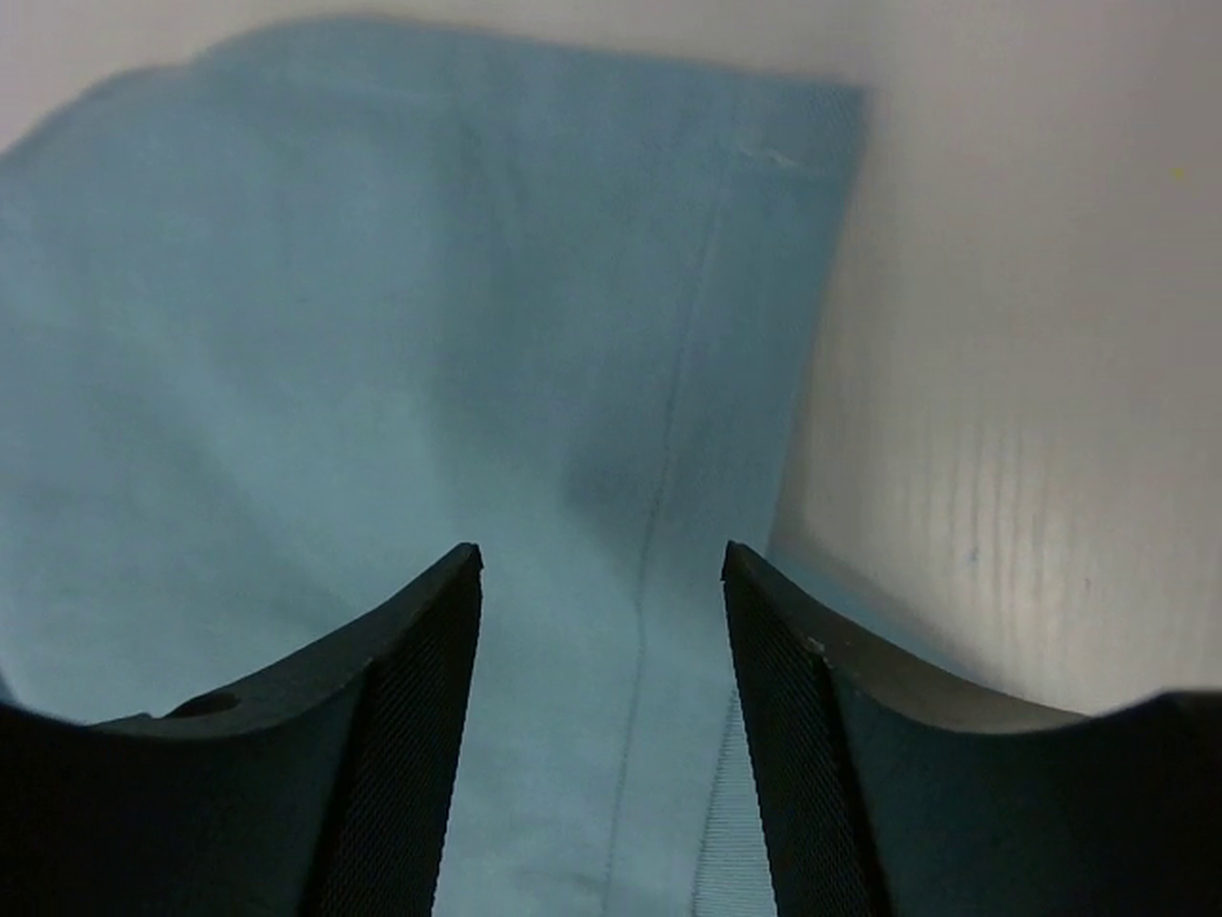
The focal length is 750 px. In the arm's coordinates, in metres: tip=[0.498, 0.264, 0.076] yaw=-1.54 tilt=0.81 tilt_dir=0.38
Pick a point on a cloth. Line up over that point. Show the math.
Cloth: pixel (367, 295)
Where the gripper would land: (669, 515)
Offset right in the image ≈ -0.092 m
Offset up in the image ≈ 0.062 m
Image right, in the arm's axes = (cos(yaw), sin(yaw)) = (cos(-1.54), sin(-1.54)) = (0.031, -1.000)
Image up, in the arm's axes = (-sin(yaw), cos(yaw)) = (1.000, 0.031)
Move = offset right * image right + offset up * image up = -0.092 * (0.031, -1.000) + 0.062 * (1.000, 0.031) = (0.059, 0.094) m
Target = tip + move = (0.498, 0.264) + (0.059, 0.094) = (0.557, 0.358) m
Length of the move = sqrt(0.059^2 + 0.094^2) = 0.111 m
Lined up before moving (within 0.02 m)? 0.111 >= 0.02, so no
